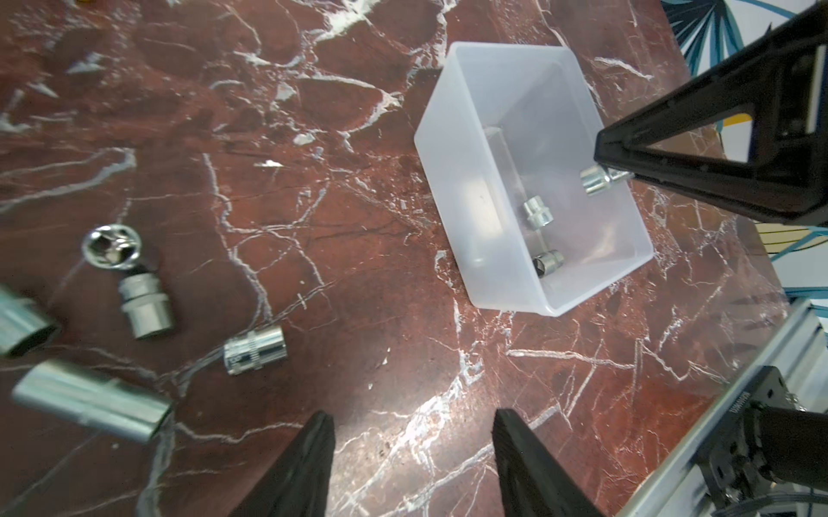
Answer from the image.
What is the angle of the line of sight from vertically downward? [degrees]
27 deg

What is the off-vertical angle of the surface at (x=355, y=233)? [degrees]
90 deg

